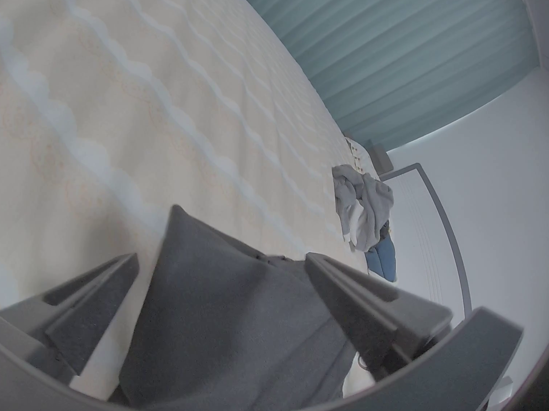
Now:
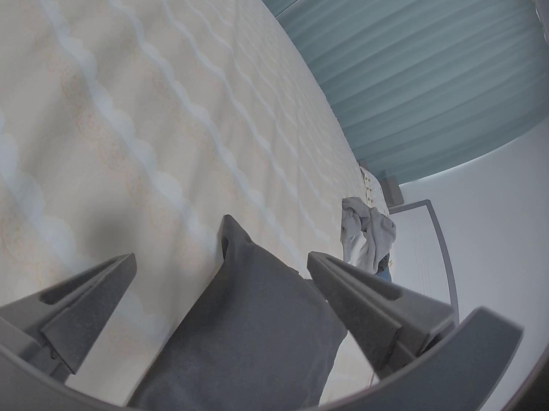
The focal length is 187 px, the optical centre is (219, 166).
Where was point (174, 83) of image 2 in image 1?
[107, 40]
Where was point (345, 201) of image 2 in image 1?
[335, 169]
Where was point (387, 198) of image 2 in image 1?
[376, 166]
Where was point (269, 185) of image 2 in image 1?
[242, 151]
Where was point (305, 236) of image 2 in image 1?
[296, 210]
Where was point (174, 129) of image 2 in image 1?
[103, 87]
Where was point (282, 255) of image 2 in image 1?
[270, 233]
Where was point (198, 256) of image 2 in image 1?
[144, 246]
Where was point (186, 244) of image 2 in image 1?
[122, 231]
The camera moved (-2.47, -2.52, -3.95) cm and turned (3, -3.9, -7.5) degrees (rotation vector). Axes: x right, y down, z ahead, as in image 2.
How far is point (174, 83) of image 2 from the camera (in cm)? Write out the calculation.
Match in image 1: (107, 40)
Lens distortion: too large to triangulate
Depth ≈ 17.1 cm
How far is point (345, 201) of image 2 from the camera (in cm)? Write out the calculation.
Match in image 1: (335, 169)
Lens distortion: too large to triangulate
Depth ≈ 46.1 cm
